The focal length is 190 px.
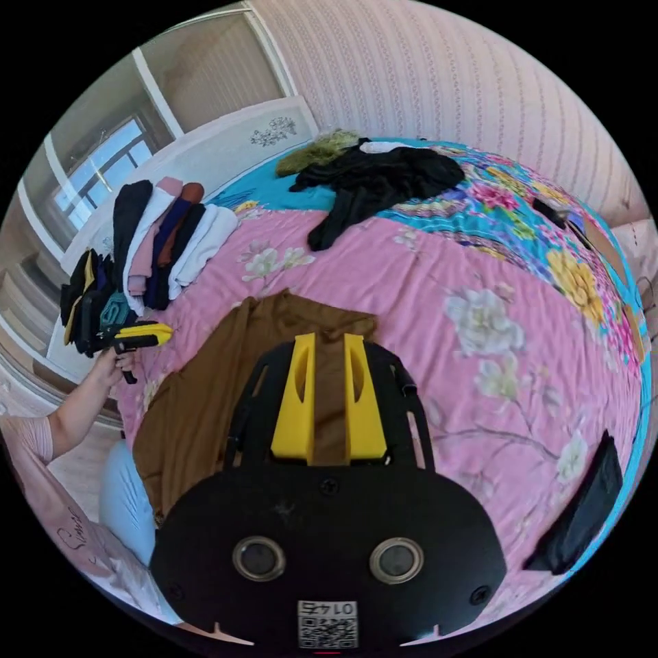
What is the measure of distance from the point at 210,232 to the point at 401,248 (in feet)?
1.653

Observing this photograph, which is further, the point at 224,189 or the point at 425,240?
the point at 224,189

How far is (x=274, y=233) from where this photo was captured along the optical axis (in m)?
0.424

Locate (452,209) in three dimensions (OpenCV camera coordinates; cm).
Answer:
(28.4, -29.0, 33.2)

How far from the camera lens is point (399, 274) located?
0.275 m

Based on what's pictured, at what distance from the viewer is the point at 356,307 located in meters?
0.268

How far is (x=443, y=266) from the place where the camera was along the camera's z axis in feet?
0.875

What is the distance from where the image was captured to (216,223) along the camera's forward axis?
0.445 metres

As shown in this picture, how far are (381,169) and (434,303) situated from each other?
1.365 ft

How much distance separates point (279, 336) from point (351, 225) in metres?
0.266

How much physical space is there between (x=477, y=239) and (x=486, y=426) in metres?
0.340

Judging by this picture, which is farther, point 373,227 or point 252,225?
point 252,225

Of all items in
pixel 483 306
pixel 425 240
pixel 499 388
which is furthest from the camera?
pixel 425 240

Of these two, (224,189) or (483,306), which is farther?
(224,189)

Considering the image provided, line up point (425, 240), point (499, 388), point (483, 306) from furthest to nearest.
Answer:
point (425, 240) → point (483, 306) → point (499, 388)

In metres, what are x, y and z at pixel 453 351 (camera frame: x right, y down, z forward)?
(0.151, 0.019, 0.205)

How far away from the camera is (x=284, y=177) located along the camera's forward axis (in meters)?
0.690

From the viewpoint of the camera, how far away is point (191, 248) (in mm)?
411

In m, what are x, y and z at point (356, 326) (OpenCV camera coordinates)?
(0.035, -0.012, 0.252)

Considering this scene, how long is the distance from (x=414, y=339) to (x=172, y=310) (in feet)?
1.832

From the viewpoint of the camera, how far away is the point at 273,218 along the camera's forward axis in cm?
47.3

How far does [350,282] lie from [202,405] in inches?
12.34

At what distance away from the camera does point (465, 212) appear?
0.324 meters
